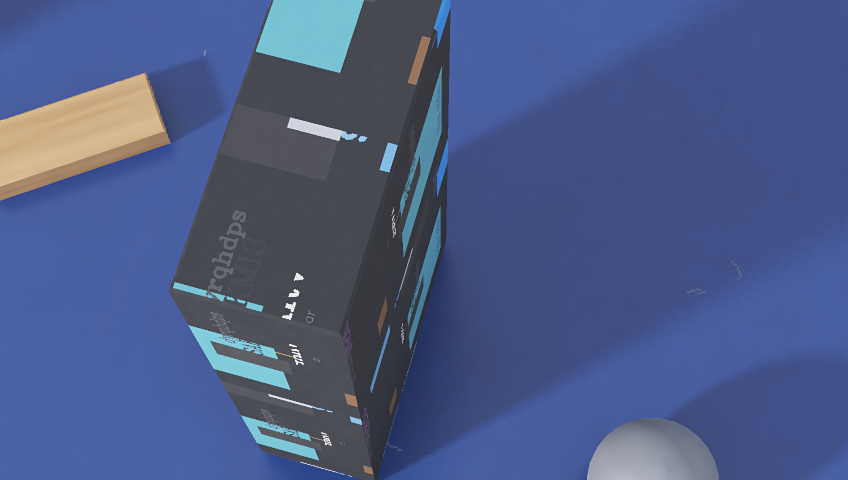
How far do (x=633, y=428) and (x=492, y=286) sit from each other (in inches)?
2.94

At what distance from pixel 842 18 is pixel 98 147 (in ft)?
0.861

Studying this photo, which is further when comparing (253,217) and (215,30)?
(215,30)

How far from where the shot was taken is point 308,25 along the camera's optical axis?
32.8 cm

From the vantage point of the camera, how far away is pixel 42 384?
0.484 meters

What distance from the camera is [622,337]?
1.601ft

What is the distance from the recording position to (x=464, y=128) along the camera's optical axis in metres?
0.512

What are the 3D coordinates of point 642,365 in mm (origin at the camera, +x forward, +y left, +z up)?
(485, -71, -41)

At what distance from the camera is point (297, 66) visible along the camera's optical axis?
1.067 ft

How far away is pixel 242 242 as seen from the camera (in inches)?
12.29

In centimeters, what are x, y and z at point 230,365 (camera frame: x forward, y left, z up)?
(36.3, 4.7, -3.1)

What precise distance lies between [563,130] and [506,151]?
21 mm

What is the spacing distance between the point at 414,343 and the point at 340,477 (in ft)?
0.160

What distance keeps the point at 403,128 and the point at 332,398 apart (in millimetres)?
80

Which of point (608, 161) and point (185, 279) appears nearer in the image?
point (185, 279)

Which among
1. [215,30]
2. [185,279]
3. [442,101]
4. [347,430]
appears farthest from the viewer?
[215,30]

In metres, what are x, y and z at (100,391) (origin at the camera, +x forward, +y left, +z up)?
(0.483, 0.105, -0.049)

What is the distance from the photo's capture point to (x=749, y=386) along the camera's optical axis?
1.582 ft

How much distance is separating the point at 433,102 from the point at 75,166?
0.615ft

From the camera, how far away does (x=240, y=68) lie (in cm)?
52.1

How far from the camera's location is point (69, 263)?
0.498 meters

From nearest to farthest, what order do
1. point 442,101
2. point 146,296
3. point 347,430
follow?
point 442,101 < point 347,430 < point 146,296

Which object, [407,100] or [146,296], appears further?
[146,296]
